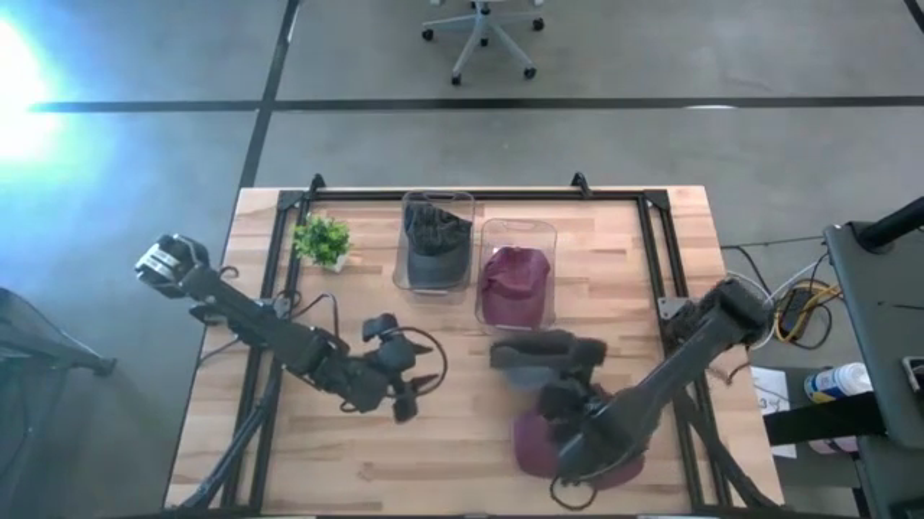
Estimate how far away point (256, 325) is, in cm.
67.8
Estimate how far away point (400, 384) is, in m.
0.78
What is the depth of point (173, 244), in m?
0.69
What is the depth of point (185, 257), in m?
0.70
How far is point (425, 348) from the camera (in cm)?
84.6
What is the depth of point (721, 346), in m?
0.60
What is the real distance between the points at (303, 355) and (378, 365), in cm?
12.2
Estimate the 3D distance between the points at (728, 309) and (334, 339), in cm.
58.6
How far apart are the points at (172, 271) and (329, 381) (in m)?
0.29
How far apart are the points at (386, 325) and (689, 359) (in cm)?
48.0
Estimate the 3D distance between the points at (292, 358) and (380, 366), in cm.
13.9
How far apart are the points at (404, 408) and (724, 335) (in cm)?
48.0
